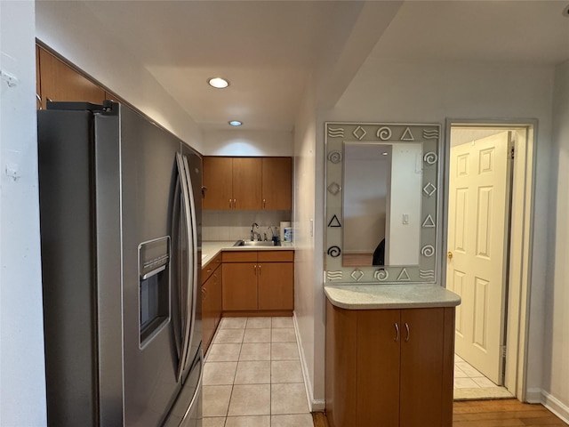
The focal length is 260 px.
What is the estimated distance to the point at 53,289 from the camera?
65 centimetres

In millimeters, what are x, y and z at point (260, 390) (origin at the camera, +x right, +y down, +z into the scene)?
(-194, 1399, 2084)

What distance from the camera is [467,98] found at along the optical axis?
6.13 feet

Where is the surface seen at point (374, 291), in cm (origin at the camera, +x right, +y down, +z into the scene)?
(60, 52, 174)

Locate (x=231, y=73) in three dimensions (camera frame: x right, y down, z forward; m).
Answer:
(-0.41, -1.07, 2.02)

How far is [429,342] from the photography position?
1559 mm

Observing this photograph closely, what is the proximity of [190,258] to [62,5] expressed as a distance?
1.27m

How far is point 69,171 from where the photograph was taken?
642mm

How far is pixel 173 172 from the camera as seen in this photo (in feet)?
3.10

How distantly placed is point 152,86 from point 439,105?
7.04 ft

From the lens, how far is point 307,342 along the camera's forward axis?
2.19m

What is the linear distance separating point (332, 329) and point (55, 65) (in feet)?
6.35

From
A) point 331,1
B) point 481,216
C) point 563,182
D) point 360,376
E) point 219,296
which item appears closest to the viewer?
point 331,1

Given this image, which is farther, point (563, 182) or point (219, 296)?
point (219, 296)

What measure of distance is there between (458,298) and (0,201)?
2.00 metres

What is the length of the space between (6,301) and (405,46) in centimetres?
214

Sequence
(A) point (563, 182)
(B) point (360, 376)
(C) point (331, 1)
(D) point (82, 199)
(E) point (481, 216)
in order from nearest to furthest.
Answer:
(D) point (82, 199) → (C) point (331, 1) → (B) point (360, 376) → (A) point (563, 182) → (E) point (481, 216)

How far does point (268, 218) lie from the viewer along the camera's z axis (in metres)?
4.02

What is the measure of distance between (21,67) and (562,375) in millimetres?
3101

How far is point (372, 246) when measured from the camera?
188 centimetres

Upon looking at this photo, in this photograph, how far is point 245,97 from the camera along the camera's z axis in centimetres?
248

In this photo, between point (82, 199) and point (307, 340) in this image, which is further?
point (307, 340)

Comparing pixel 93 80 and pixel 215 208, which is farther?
pixel 215 208
